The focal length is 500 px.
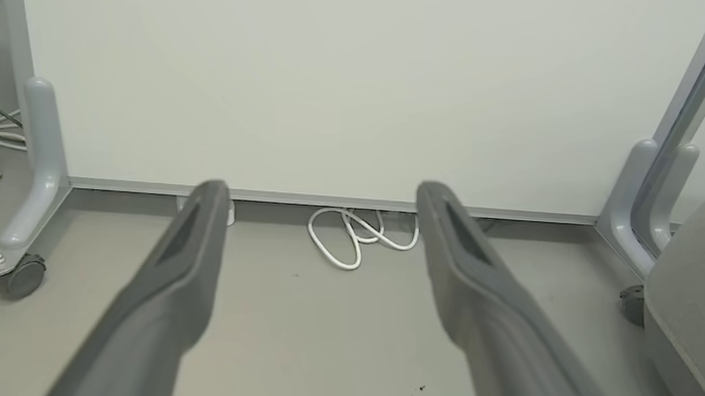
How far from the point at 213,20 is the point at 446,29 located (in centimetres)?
32.0

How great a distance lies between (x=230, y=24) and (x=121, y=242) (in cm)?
38.6

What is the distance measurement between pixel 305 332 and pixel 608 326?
472 millimetres

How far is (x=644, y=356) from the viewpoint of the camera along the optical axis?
0.759m

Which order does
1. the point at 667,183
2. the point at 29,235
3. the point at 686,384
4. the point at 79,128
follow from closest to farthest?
the point at 686,384 < the point at 29,235 < the point at 79,128 < the point at 667,183

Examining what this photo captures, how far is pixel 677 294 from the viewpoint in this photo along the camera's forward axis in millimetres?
623

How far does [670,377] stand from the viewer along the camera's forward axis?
2.118 feet

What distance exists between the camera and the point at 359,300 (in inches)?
30.12

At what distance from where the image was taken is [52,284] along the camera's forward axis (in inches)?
27.42

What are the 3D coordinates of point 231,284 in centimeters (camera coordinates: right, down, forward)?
(-18.0, 12.9, 75.2)

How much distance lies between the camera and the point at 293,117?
74.7 centimetres

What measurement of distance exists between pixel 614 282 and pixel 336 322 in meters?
0.504

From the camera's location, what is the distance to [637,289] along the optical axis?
82.4 centimetres

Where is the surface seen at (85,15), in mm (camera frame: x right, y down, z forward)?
(-354, -242, 635)

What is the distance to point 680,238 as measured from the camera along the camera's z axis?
2.111ft

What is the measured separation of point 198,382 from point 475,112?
1.772 feet

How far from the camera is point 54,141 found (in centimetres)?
73.1

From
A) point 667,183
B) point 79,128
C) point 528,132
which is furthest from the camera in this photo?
point 667,183

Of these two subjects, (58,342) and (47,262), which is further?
(47,262)

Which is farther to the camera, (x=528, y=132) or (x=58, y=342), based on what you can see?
(x=528, y=132)

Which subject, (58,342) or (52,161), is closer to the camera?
(58,342)

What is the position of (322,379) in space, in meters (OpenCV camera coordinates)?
(-0.038, 0.227, 0.647)

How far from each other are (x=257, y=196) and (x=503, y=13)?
46.9 cm
